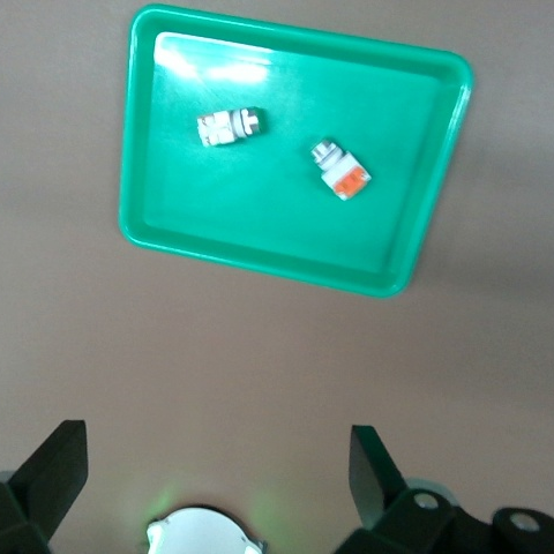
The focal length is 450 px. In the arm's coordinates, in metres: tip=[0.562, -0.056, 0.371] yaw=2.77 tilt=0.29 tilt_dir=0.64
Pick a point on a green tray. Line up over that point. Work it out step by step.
Green tray: at (249, 204)
Going straight down, the gripper lands at: (288, 229)
Offset right in the picture ≈ -0.044 m
Offset up in the picture ≈ 0.028 m
Picture right, in the arm's axes = (cos(yaw), sin(yaw)) = (cos(2.77), sin(2.77)) = (-0.932, 0.363)
Picture up, in the arm's axes = (-sin(yaw), cos(yaw)) = (-0.363, -0.932)
Move = offset right * picture right + offset up * picture up = -0.044 * (-0.932, 0.363) + 0.028 * (-0.363, -0.932) = (0.031, -0.042) m
New position = tip + move = (0.562, -0.056) + (0.031, -0.042) = (0.593, -0.098) m
Distance to move = sqrt(0.031^2 + (-0.042)^2) = 0.052 m
Lined up already (within 0.02 m)? 0.052 >= 0.02, so no
